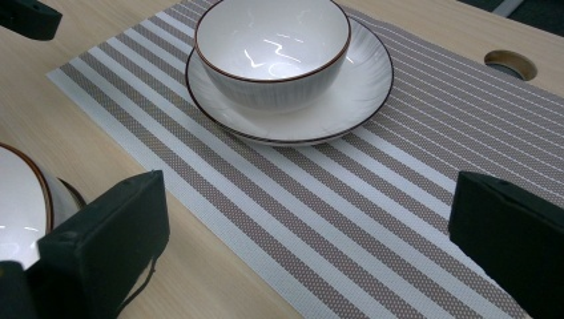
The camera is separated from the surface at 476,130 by 9.9 in.
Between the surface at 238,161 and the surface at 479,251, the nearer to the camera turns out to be the surface at 479,251.
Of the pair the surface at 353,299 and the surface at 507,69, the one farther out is the surface at 507,69.
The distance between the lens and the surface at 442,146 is 9.6 in.
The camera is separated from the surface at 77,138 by 10.0 in.
